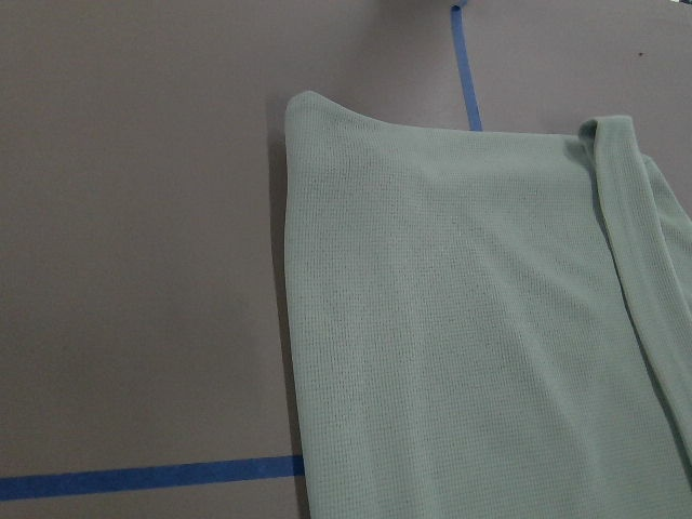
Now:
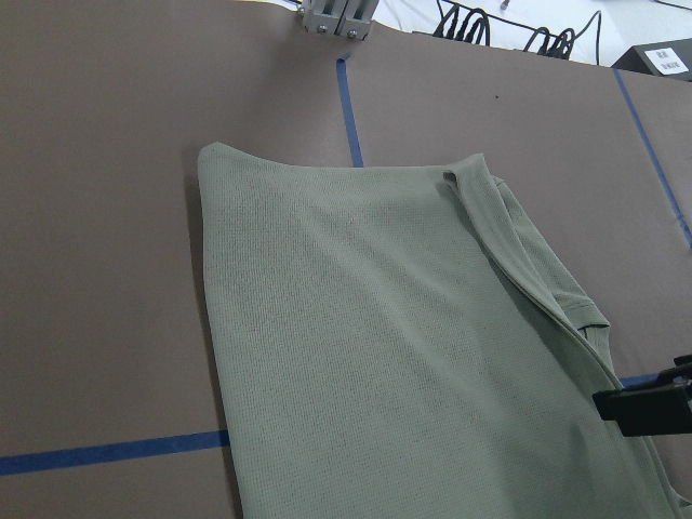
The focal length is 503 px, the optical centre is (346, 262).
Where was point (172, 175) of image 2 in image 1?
[254, 129]
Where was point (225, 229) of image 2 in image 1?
[313, 198]
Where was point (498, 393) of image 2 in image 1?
[637, 423]
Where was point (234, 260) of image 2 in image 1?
[322, 235]
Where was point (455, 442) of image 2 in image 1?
[582, 483]
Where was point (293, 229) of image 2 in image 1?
[393, 202]
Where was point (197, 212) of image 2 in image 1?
[281, 175]
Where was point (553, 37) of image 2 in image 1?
out of view
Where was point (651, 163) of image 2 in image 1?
out of view
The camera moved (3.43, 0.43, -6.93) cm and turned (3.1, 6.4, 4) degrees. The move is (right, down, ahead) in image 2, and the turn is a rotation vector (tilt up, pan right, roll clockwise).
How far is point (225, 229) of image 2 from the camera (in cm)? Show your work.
Same point in image 1: (313, 198)
Lens distortion: small
With the camera's turn undone = (313, 198) rotated by (-3.1, -6.4, -4) degrees = (253, 229)
Disparity in x = 253 − 225 = 28 px
Pixels from centre = 253 − 346 = -93 px
Depth = (focal length × move right − pixels from centre × move ahead) ÷ disparity = (503 × 3.43 − (-93) × (-6.93)) ÷ 28 = (1725.29 − 644.49) ÷ 28 = 1080.8 ÷ 28 = 38.6 cm
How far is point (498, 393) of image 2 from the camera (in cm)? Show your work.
Same point in image 1: (637, 423)
Lens distortion: small
With the camera's turn undone = (637, 423) rotated by (-3.1, -6.4, -4) degrees = (581, 425)
Disparity in x = 581 − 498 = 83 px
Pixels from centre = 581 − 346 = 235 px
Depth = (focal length × move right − pixels from centre × move ahead) ÷ disparity = (503 × 3.43 − 235 × (-6.93)) ÷ 83 = (1725.29 − (-1628.55)) ÷ 83 = 3353.84 ÷ 83 = 40.4 cm
